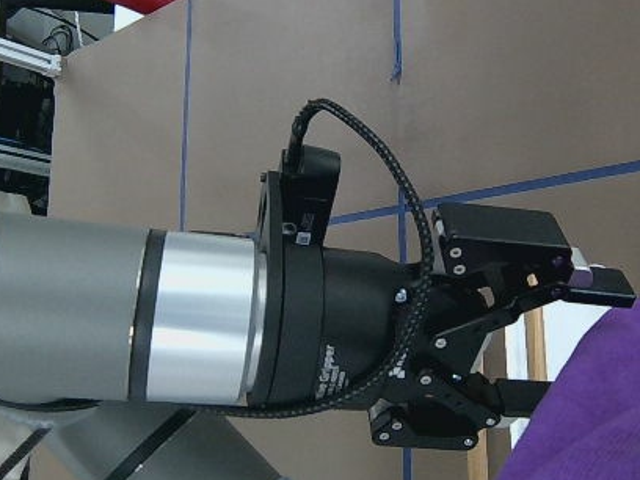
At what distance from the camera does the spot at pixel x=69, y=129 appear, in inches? 53.5 in
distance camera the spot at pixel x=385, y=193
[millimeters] 831 mm
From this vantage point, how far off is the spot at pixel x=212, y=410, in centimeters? 34.9 cm
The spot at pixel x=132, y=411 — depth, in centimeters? 38.9 cm
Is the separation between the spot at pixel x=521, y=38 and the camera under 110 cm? yes
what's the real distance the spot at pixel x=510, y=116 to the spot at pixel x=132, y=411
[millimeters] 496 mm
